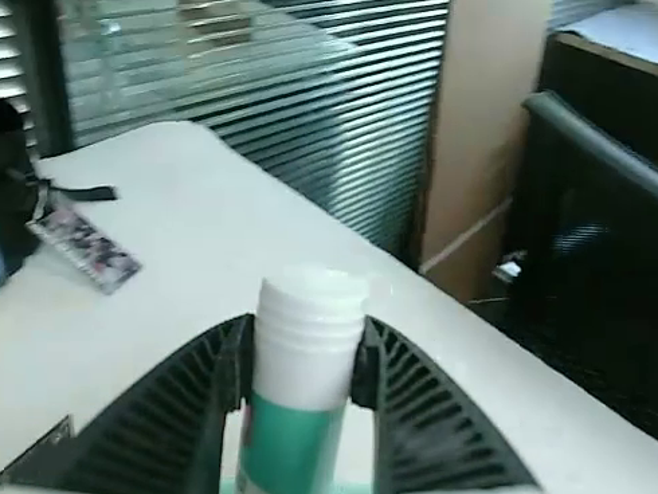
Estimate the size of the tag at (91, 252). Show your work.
Actual size ≈ 10.0 cm
Opposite edges: (41, 208), (124, 282)
Apparent size = √((124 − 41)² + (282 − 208)²) = 111 px
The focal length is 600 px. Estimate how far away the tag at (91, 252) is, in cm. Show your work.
Depth = focal length × actual size / apparent size = 600 × 10.0 / 111 = 54.1 cm
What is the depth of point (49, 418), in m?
0.452
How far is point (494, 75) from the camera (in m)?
1.203
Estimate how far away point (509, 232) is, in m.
1.584
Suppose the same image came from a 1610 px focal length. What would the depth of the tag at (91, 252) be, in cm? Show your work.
Depth = focal length × actual size / apparent size = 1610 × 10.0 / 111 = 145.0 cm
